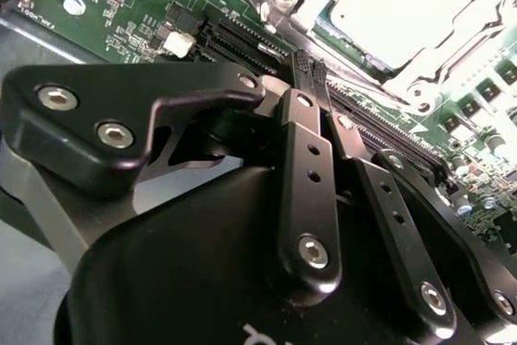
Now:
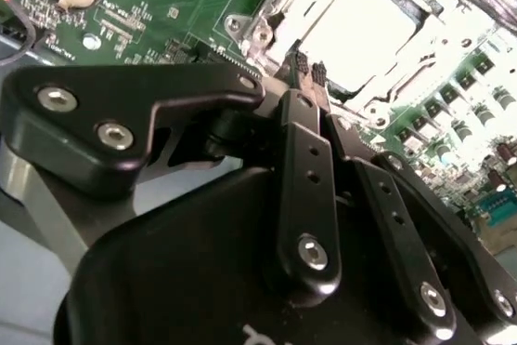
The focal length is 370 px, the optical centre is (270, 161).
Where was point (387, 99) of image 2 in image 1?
[435, 80]
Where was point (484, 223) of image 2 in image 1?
out of view
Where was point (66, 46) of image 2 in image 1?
[43, 11]
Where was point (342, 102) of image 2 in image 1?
[381, 83]
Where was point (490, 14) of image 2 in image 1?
out of view
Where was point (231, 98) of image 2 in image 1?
moved
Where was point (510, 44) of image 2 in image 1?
out of view
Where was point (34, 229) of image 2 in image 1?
on the gripper
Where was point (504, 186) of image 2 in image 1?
out of view
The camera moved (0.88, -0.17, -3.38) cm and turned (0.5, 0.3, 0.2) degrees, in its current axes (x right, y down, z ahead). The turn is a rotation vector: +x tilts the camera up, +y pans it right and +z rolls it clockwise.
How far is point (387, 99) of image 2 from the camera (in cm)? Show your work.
Same point in image 1: (435, 80)
Lens distortion: small
Without the rotation = (435, 80) rotated by (-0.5, -0.3, -0.2) degrees = (432, 83)
Disparity in x = 432 - 387 = 45 px
Pixels from centre = 432 - 270 = 162 px
Depth = (focal length * move right - pixels from centre * move ahead) / disparity = (370 * 0.88 - 162 * (-3.38)) / 45 = (325.6 - (-547.56)) / 45 = 873.16 / 45 = 19.4 cm
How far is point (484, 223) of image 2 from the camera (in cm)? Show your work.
Same point in image 1: out of view, so can't triangulate
Depth by eye ≈ 24.6 cm
